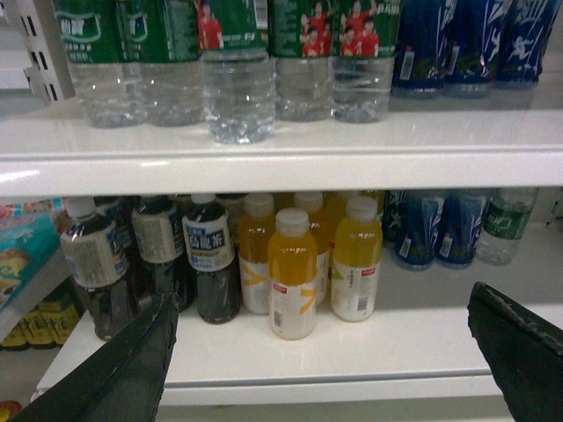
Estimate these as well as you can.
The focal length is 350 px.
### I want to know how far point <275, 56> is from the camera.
34.7 cm

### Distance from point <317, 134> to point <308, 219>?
12.2 cm

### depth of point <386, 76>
34.4 cm

